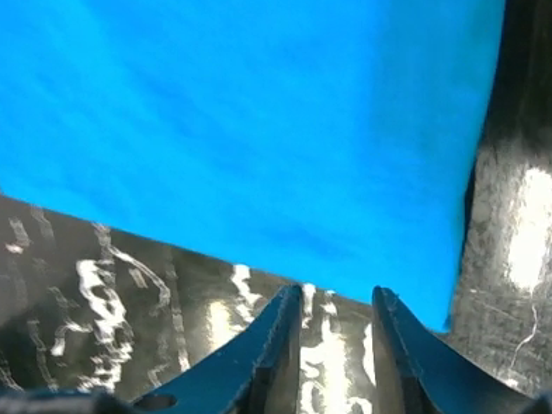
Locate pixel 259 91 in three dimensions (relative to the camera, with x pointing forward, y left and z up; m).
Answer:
(0.197, 0.006, 0.040)

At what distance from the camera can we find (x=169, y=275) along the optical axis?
0.290 metres

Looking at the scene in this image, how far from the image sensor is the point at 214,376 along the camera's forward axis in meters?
0.087

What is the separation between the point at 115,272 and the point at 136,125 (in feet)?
0.352

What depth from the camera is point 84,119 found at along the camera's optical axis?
9.64 inches

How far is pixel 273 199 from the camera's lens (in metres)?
0.216

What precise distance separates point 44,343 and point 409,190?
28.8 centimetres

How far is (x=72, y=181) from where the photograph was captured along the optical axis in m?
0.268

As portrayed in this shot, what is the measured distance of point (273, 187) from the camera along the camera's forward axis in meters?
0.213

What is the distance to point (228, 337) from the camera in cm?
28.9

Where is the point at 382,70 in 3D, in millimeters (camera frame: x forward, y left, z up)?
(171, -34, 43)

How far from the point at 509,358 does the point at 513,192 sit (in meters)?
0.074

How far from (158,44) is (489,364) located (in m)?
0.183

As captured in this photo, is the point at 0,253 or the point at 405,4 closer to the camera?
the point at 405,4

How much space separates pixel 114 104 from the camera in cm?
23.3

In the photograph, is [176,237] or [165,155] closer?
[165,155]

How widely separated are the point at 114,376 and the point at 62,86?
0.635ft

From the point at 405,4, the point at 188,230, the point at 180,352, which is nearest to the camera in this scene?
the point at 405,4

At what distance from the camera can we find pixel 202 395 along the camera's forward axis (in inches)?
3.04

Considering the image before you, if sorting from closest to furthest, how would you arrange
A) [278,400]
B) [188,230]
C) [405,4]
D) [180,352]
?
1. [278,400]
2. [405,4]
3. [188,230]
4. [180,352]

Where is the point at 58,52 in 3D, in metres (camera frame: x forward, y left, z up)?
(0.235, 0.087, 0.062)

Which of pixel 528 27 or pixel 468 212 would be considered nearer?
pixel 528 27

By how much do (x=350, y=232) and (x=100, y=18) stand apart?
0.124 metres
